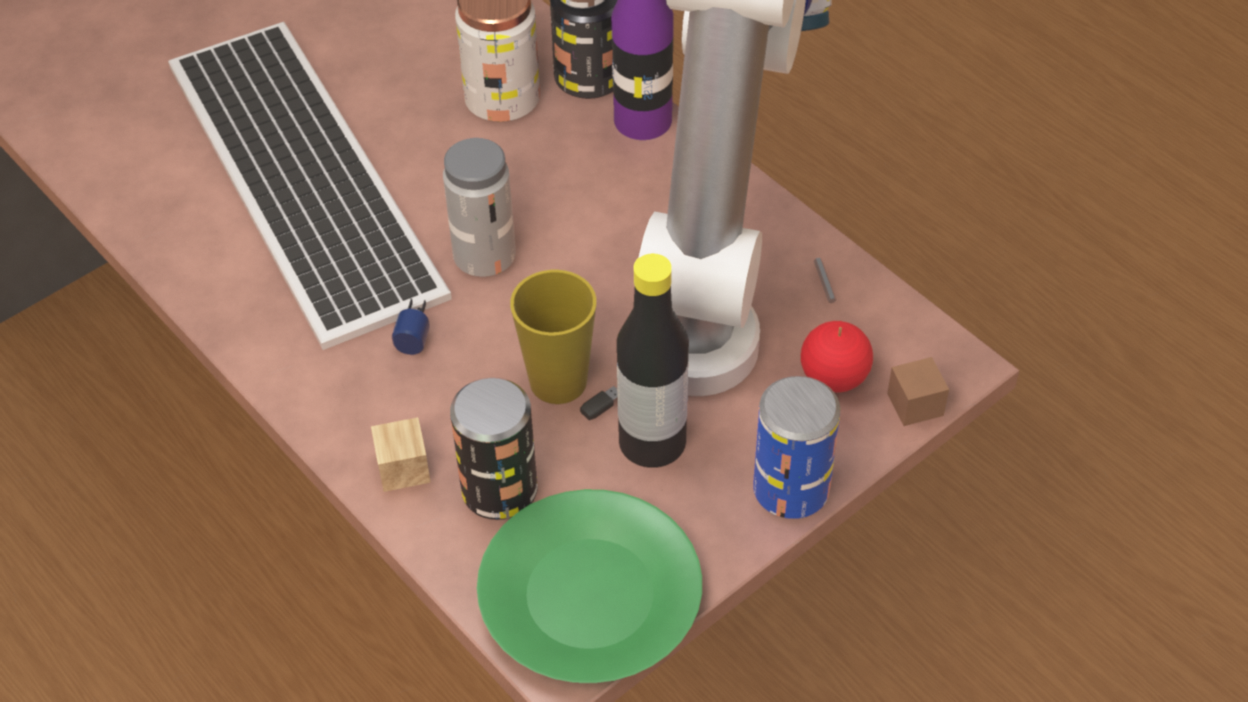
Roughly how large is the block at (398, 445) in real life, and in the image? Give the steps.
Real size ~ 5.6 cm
Edges: (394, 422), (407, 486)
Apparent size = sqrt((407 - 394)**2 + (486 - 422)**2) = 65 px
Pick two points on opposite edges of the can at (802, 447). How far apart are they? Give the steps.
Real size ~ 6.4 cm
Edges: (757, 442), (835, 452)
Apparent size = sqrt((835 - 757)**2 + (452 - 442)**2) = 79 px
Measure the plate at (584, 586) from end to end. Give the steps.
Real size ~ 18.5 cm
Edges: (477, 586), (702, 586)
Apparent size = 702 - 477 = 225 px
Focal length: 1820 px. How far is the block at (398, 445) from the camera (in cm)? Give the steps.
Distance from the camera = focal length * real size / apparent size = 1820 * 5.6 / 65 = 156.8 cm
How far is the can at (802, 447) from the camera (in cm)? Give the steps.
Distance from the camera = focal length * real size / apparent size = 1820 * 6.4 / 79 = 147.4 cm
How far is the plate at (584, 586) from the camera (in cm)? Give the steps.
Distance from the camera = focal length * real size / apparent size = 1820 * 18.5 / 225 = 149.6 cm
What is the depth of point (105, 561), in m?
2.404
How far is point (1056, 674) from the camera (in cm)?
228.3
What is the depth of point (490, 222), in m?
1.667
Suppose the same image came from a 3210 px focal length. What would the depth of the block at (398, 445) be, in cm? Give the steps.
Distance from the camera = focal length * real size / apparent size = 3210 * 5.6 / 65 = 276.6 cm
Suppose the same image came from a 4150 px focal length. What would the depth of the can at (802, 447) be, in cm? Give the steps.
Distance from the camera = focal length * real size / apparent size = 4150 * 6.4 / 79 = 336.2 cm
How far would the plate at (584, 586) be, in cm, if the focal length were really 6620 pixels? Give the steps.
Distance from the camera = focal length * real size / apparent size = 6620 * 18.5 / 225 = 544.3 cm
